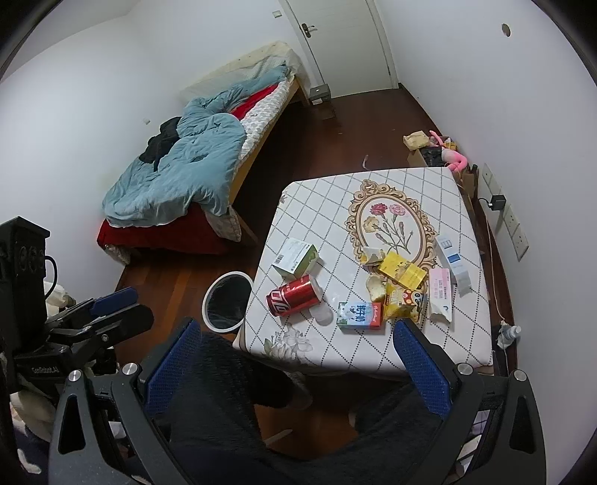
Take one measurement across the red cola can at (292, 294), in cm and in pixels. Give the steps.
Physical size ≈ 6.5 cm
Edge pixels: (287, 283), (300, 310)
Size in pixels = √((300 - 287)² + (310 - 283)²) = 30 px
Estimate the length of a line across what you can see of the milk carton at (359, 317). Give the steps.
Physical size ≈ 5.6 cm
Edge pixels: (359, 301), (360, 330)
Size in pixels = √((360 - 359)² + (330 - 301)²) = 29 px
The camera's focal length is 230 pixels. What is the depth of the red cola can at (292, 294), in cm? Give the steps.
Distance from the camera = focal length · physical size / size in pixels = 230 · 6.5 / 30 = 49.8 cm
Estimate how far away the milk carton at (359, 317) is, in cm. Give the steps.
Distance from the camera = focal length · physical size / size in pixels = 230 · 5.6 / 29 = 44.4 cm
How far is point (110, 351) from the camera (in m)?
0.867
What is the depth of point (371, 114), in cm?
179.1
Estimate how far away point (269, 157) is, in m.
1.884
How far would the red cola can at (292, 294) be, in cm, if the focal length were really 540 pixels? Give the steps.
Distance from the camera = focal length · physical size / size in pixels = 540 · 6.5 / 30 = 117.0 cm
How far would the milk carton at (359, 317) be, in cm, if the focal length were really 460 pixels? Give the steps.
Distance from the camera = focal length · physical size / size in pixels = 460 · 5.6 / 29 = 88.8 cm
